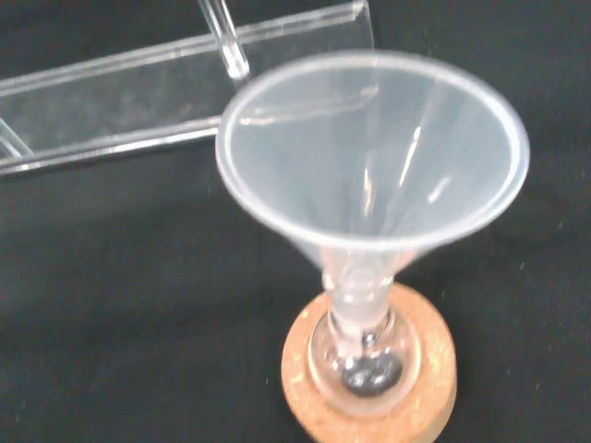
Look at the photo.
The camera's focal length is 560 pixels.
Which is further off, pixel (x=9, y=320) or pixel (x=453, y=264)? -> pixel (x=9, y=320)
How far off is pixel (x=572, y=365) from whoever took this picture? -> roughly 0.260 m
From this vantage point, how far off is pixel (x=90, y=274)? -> roughly 0.354 m
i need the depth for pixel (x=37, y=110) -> roughly 0.458 m
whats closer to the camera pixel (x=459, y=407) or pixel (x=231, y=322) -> pixel (x=459, y=407)
